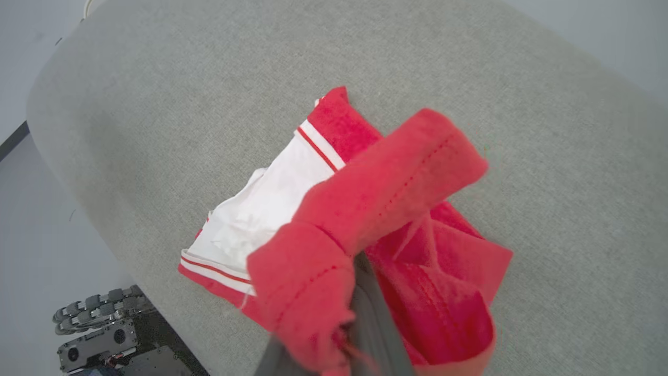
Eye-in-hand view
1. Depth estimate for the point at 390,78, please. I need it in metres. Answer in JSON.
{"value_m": 0.249}
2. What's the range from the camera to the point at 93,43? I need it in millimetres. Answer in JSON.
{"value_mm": 322}
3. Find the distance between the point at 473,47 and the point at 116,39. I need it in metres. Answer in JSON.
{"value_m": 0.424}
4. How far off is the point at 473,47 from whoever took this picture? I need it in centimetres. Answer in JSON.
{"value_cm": 25.7}
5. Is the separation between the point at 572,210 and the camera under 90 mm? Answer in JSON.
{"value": false}
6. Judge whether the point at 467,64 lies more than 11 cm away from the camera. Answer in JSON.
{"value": true}
